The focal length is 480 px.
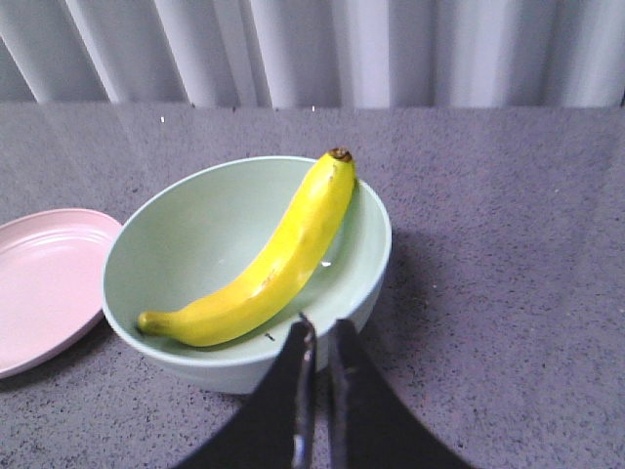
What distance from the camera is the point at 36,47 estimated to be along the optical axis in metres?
0.717

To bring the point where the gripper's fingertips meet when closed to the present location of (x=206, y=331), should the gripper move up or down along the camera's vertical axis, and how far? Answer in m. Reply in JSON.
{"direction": "down", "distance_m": 0.044}

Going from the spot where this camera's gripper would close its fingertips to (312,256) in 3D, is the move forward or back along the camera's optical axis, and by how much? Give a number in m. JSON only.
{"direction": "forward", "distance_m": 0.234}

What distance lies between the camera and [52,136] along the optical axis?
2.251ft

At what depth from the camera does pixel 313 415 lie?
10.7cm

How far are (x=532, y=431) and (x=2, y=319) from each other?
0.433 m

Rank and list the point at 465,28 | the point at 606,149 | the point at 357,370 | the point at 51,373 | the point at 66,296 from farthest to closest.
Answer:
the point at 465,28 → the point at 606,149 → the point at 66,296 → the point at 51,373 → the point at 357,370

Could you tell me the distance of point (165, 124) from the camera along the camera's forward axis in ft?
2.194

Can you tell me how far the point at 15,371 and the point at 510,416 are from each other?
0.351 metres

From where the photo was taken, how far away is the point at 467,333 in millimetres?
357

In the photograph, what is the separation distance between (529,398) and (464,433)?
5.1 cm

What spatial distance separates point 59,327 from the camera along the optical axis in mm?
406

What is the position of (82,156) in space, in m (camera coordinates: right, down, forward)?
(-0.307, -0.088, 0.632)

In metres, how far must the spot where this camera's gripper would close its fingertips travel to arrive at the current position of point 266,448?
0.051

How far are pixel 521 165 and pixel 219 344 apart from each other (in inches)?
13.95

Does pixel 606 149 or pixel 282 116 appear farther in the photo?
pixel 282 116

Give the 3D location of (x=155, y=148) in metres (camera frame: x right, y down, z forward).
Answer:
(-0.209, -0.099, 0.624)

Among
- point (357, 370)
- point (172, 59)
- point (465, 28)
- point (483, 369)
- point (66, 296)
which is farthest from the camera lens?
point (172, 59)

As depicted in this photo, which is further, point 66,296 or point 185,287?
point 66,296

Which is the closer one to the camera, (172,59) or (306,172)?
(306,172)

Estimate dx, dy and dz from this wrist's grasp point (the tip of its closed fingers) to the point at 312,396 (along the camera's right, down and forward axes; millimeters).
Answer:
(-2, 4, -17)

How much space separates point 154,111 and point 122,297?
1.466ft

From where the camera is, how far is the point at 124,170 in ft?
1.945

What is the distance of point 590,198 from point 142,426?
42.6 centimetres

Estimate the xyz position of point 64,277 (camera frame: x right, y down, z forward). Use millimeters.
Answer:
(-236, 50, 453)

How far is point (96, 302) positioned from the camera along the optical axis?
41.9 centimetres

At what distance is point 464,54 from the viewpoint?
578 millimetres
